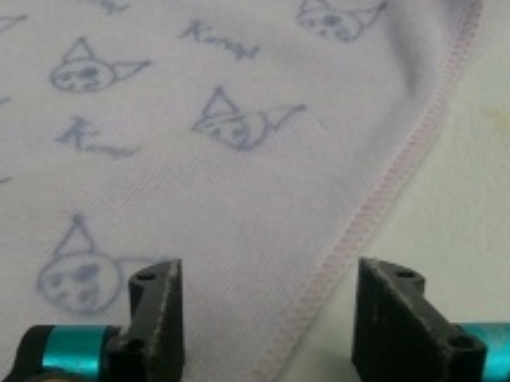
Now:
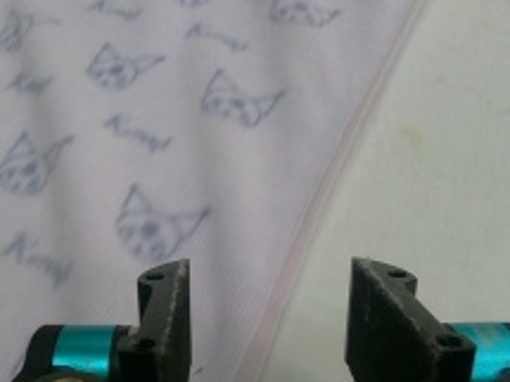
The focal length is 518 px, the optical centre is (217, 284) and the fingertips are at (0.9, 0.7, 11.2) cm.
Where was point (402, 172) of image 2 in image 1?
[483, 159]
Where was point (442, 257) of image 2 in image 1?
out of view
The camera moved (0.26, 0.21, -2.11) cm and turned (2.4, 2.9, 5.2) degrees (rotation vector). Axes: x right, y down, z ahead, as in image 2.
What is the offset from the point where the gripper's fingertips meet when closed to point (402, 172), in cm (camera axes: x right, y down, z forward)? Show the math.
Match in image 1: (483, 159)
Lens distortion: small
Corrected for the turn = (483, 159) rotated by (-2.4, -2.9, -5.2) degrees = (437, 163)
Shift in x = 437 − 402 = 35 px
Pixels from centre = 437 − 217 = 220 px
Depth = (focal length × move right − pixels from centre × move ahead) / shift = (518 × 0.26 − 220 × (-2.11)) / 35 = (134.68 − (-464.2)) / 35 = 598.88 / 35 = 17.1 cm
Right of the camera = (x − centre x) × depth / focal length = (402 − 217) × 17.1 / 518 = 6.1 cm
Down from the camera = (y − centre y) × depth / focal length = (172 − 284) × 17.1 / 518 = -3.7 cm
From the fingertips = (right, down, depth) − fingertips = (6.1, -3.7, 17.1) − (0.9, 0.7, 11.2) = (5.2, -4.4, 5.9) cm
Between the fingers? no
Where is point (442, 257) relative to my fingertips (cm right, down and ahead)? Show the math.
Match in image 1: out of view, so can't triangulate
Depth ≈ 14.5 cm
Right of the camera = (x − centre x) × depth / focal length = (442 − 217) × 14.5 / 518 = 6.3 cm
Down from the camera = (y − centre y) × depth / focal length = (257 − 284) × 14.5 / 518 = -0.8 cm
From the fingertips = (right, down, depth) − fingertips = (6.3, -0.8, 14.5) − (0.9, 0.7, 11.2) = (5.4, -1.5, 3.3) cm
Between the fingers? no
